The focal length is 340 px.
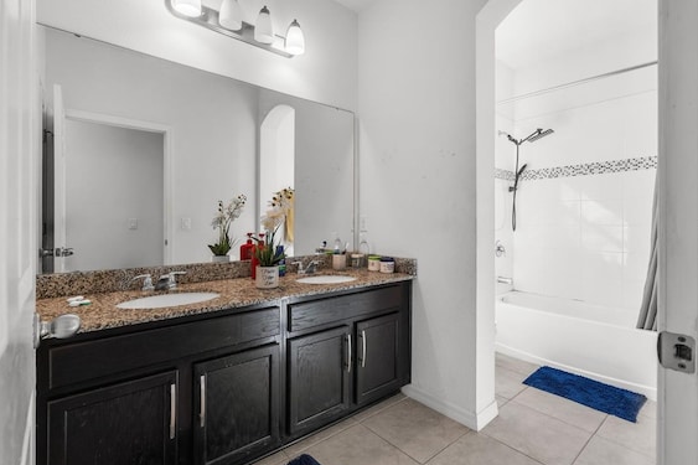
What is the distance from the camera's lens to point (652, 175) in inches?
112

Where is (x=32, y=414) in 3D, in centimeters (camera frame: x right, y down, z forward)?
(-66, 38, 73)

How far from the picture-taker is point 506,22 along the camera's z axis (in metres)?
2.77

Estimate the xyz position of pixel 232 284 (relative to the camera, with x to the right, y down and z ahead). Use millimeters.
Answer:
(-642, 285, 1910)

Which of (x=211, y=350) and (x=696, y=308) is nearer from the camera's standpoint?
(x=696, y=308)

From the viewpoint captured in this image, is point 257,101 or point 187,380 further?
point 257,101

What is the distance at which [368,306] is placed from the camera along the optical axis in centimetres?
208

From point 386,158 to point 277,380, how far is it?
63.2 inches

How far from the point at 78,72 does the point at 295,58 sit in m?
1.24

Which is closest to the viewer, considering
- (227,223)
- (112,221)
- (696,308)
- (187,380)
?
(696,308)

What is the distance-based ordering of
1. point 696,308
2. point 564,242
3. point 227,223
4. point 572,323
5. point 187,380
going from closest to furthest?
point 696,308
point 187,380
point 227,223
point 572,323
point 564,242

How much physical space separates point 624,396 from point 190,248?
2.88m

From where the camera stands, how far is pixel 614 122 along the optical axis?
10.0ft

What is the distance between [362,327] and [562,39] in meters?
3.01

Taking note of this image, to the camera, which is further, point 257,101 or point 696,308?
point 257,101

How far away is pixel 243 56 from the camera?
2087 mm

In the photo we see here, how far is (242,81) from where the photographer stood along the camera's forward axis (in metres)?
2.10

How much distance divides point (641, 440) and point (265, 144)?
108 inches

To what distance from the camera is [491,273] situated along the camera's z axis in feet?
6.78

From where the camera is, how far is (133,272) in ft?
5.73

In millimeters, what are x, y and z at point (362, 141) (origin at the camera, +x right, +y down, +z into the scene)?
(107, -703, 2655)

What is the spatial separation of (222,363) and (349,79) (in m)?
2.15

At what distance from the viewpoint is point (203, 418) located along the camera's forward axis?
1.46 metres
